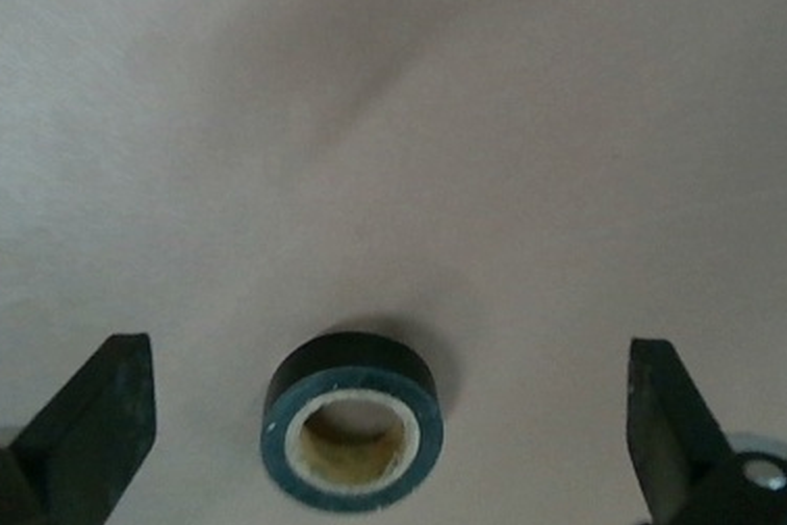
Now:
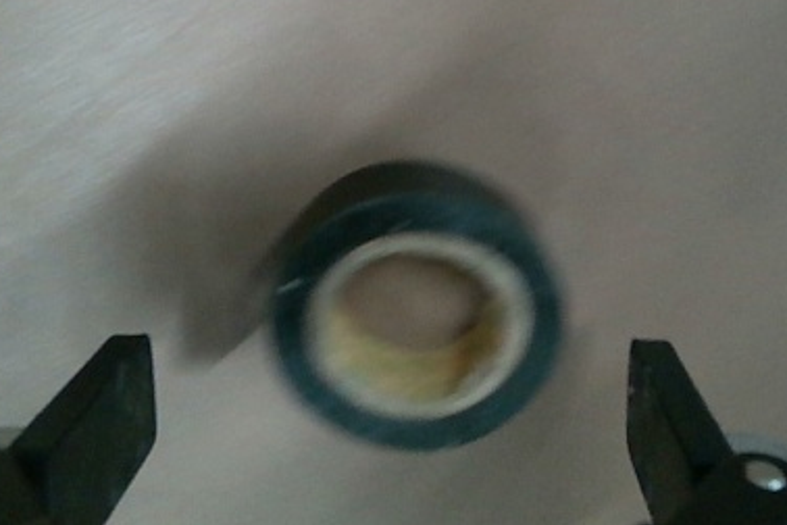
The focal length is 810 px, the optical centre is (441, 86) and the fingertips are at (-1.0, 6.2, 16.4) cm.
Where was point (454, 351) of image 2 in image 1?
[377, 448]
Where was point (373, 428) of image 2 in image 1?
[329, 504]
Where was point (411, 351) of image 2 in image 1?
[350, 448]
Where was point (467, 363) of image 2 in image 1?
[385, 457]
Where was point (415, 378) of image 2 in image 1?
[353, 467]
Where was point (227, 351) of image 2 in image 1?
[233, 457]
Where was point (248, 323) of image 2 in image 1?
[244, 440]
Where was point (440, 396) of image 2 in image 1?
[370, 480]
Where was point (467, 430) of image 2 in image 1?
[388, 499]
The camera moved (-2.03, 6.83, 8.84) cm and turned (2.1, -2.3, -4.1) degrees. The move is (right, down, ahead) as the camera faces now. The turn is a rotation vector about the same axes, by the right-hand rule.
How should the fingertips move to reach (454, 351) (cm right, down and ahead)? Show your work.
In image 1: (377, 448)
Lens distortion: small
Without the rotation = (377, 448) rotated by (-2.1, 2.3, 4.1) degrees = (382, 479)
Parallax in y = 479 − 351 = 128 px
Pixels from centre = 479 − 86 = 393 px
Depth = (focal length × move down − pixels from centre × move ahead) / parallax = (810 × 6.83 − 393 × 8.84) / 128 = (5532.3 − 3474.12) / 128 = 2058.18 / 128 = 16.1 cm
Right of the camera = (x − centre x) × depth / focal length = (454 − 441) × 16.1 / 810 = 0.3 cm
Down from the camera = (y − centre y) × depth / focal length = (351 − 86) × 16.1 / 810 = 5.3 cm
Offset = (right, down, depth) − fingertips = (0.3, 5.3, 16.1) − (-1.0, 6.2, 16.4) = (1.3, -0.9, -0.3) cm
Would the fingertips close on that exact spot? yes
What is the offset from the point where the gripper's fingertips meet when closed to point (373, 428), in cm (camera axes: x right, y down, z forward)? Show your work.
In image 1: (329, 504)
Lens distortion: small
Without the rotation = (329, 504) rotated by (-2.1, 2.3, 4.1) degrees = (329, 532)
Parallax in y = 532 − 428 = 104 px
Pixels from centre = 532 − 86 = 446 px
Depth = (focal length × move down − pixels from centre × move ahead) / parallax = (810 × 6.83 − 446 × 8.84) / 104 = (5532.3 − 3942.64) / 104 = 1589.66 / 104 = 15.3 cm
Right of the camera = (x − centre x) × depth / focal length = (373 − 441) × 15.3 / 810 = -1.3 cm
Down from the camera = (y − centre y) × depth / focal length = (428 − 86) × 15.3 / 810 = 6.5 cm
Offset = (right, down, depth) − fingertips = (-1.3, 6.5, 15.3) − (-1.0, 6.2, 16.4) = (-0.3, 0.3, -1.1) cm
Would the fingertips close on that exact spot? yes
